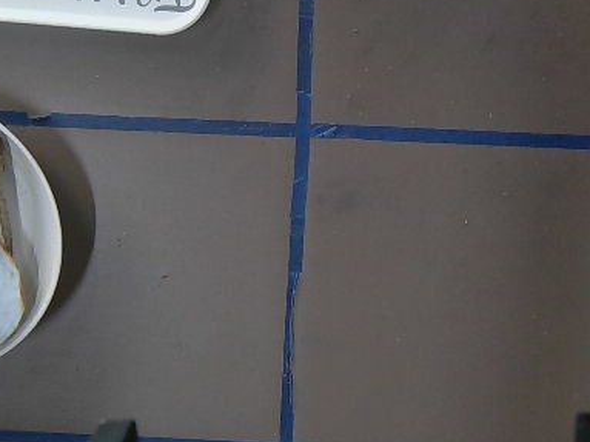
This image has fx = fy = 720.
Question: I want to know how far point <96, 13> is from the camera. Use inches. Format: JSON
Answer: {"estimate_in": 18.8}

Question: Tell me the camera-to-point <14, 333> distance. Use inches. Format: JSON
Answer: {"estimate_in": 19.9}

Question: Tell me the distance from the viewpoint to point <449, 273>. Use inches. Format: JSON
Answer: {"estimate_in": 20.3}

